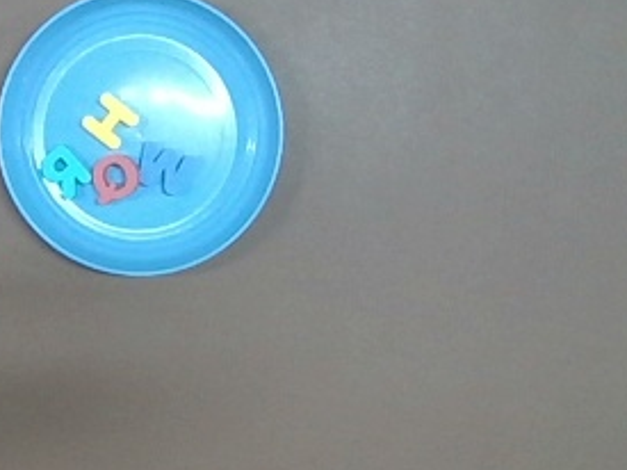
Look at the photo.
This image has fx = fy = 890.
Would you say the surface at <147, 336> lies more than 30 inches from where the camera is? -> No
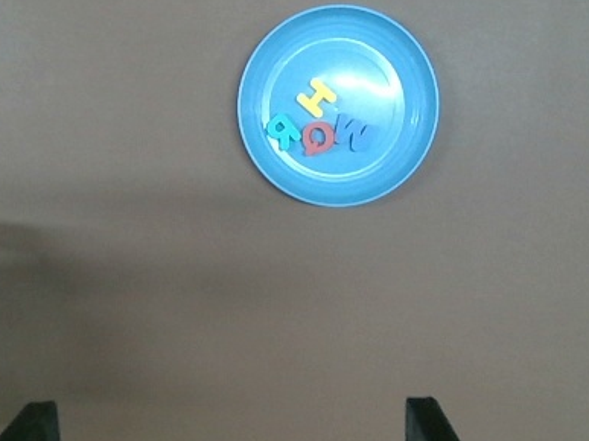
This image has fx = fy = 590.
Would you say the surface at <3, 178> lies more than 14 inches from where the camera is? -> Yes
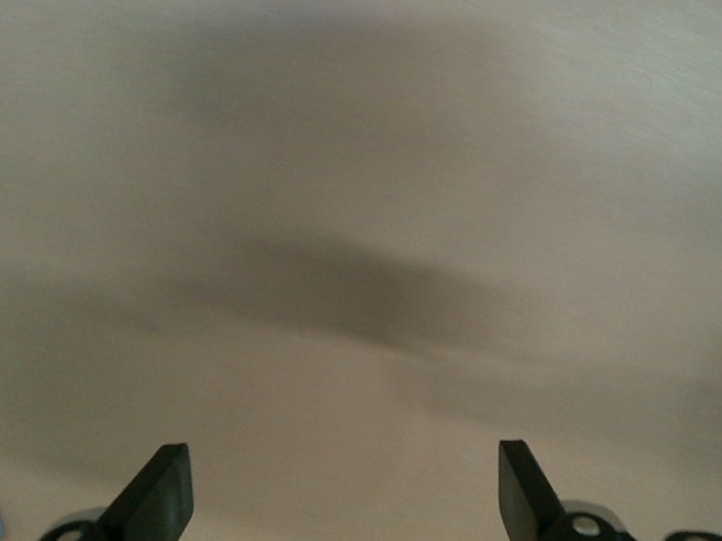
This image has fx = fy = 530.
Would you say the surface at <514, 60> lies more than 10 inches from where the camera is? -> No
